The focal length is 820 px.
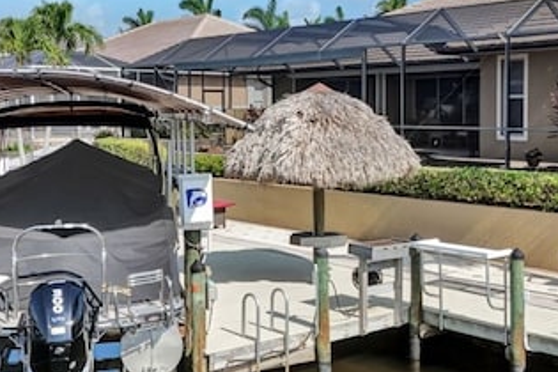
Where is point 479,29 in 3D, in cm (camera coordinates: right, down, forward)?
(420, -329, 1696)

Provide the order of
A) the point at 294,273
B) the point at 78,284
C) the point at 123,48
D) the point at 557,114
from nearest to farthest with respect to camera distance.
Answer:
the point at 78,284
the point at 294,273
the point at 557,114
the point at 123,48

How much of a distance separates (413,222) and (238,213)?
19.1 ft

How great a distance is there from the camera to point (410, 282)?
11980mm

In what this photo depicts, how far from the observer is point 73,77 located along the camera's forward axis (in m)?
9.25

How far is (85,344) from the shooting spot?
7.86 m

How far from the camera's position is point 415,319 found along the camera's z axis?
11161mm

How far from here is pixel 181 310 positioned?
30.8ft

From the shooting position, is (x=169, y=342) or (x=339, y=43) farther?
(x=339, y=43)

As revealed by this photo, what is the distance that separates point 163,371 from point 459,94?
15425mm

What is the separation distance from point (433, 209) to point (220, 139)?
971 centimetres

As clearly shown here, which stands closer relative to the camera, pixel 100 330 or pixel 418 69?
pixel 100 330

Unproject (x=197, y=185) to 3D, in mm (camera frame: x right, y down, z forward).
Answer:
(-977, -15, 9824)

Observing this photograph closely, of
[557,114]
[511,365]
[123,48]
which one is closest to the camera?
[511,365]

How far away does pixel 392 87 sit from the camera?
24501 mm

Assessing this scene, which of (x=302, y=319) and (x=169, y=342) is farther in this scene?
(x=302, y=319)

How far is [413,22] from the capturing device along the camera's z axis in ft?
60.9

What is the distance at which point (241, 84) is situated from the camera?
97.6ft

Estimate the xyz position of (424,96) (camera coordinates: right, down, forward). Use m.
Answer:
(4.19, -2.59, 23.48)

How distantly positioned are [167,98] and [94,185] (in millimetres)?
1348

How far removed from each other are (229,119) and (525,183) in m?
6.63

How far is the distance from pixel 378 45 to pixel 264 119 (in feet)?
18.7

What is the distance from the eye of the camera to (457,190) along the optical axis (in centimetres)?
1560
